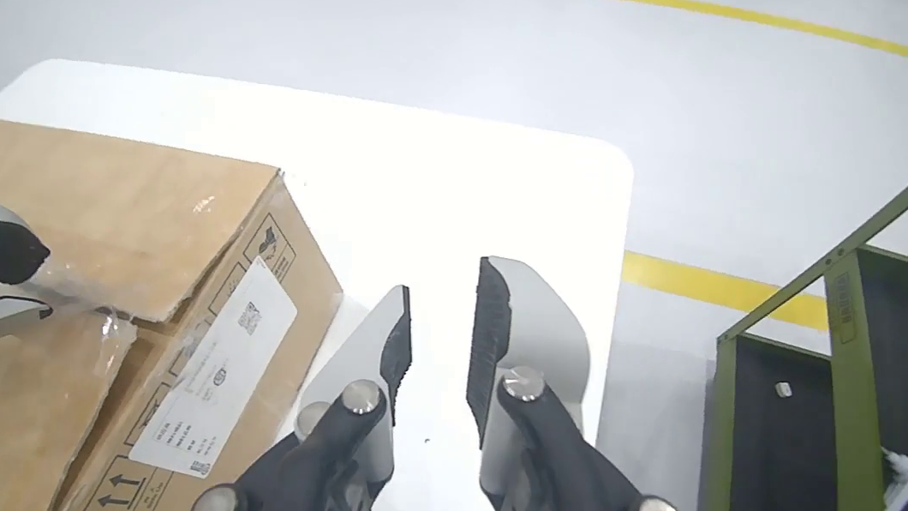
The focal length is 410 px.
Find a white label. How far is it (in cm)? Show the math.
Pixel: (213, 372)
Endpoints: (164, 468), (283, 287)
Size in pixels = sqrt((283 - 164)^2 + (468 - 287)^2) = 217 px
Real size: about 12.8 cm
Depth = focal length * real size / size in pixels = 410 * 12.8 / 217 = 24.2 cm
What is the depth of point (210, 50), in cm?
170.4
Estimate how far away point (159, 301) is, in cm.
21.5
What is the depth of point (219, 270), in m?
0.23
